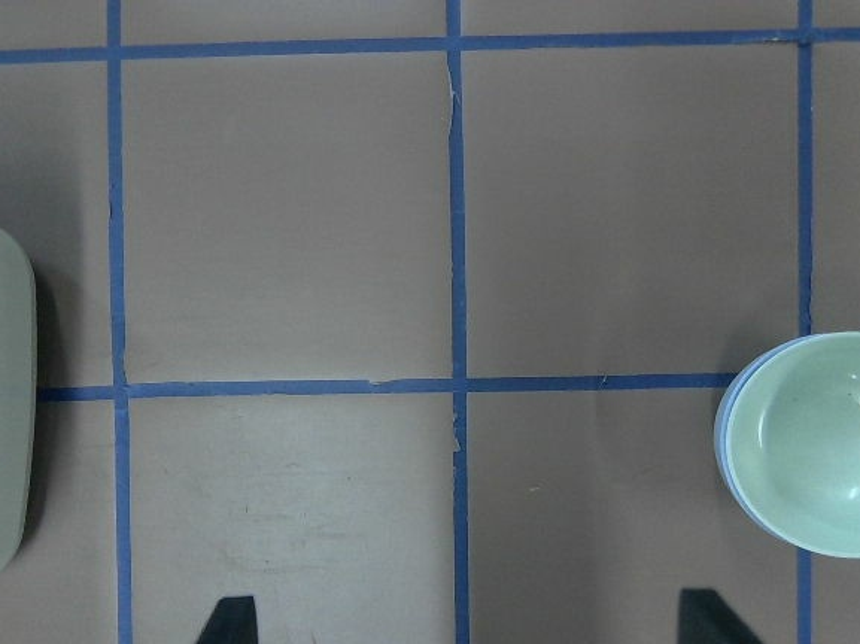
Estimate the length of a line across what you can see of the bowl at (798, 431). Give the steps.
Real span ≈ 12.8 cm
Edge pixels: (798, 339), (798, 546)
Span in pixels = 546 − 339 = 207 px
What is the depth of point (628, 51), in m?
0.48
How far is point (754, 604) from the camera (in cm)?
48.6
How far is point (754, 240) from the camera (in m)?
0.48
